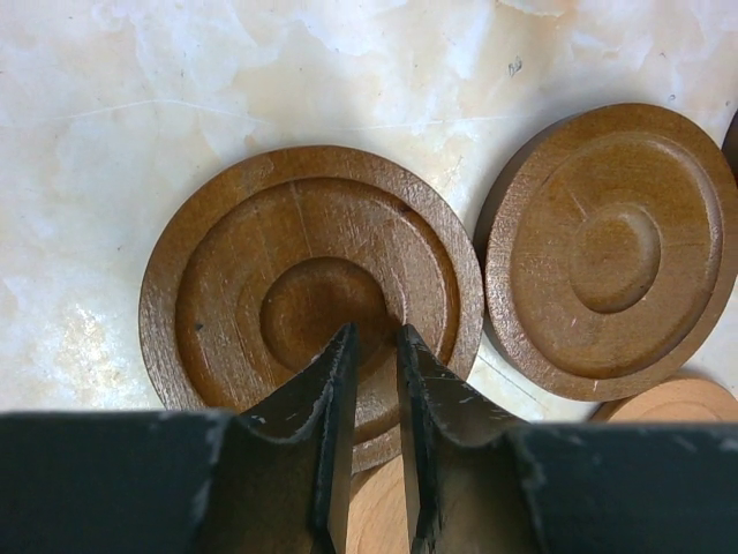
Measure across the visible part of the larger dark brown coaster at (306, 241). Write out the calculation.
True size ≈ 10.7 cm
Opposite edges: (157, 243), (475, 350)
Size in pixels = √((475 − 157)² + (350 − 243)²) = 336 px
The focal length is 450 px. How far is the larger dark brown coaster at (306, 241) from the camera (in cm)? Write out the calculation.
Depth = focal length × true size ÷ size in pixels = 450 × 10.7 ÷ 336 = 14.3 cm
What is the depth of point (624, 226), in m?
0.162
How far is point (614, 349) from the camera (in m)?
0.170
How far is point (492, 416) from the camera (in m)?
0.076
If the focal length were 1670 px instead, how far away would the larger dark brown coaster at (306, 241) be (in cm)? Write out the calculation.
Depth = focal length × true size ÷ size in pixels = 1670 × 10.7 ÷ 336 = 53.2 cm
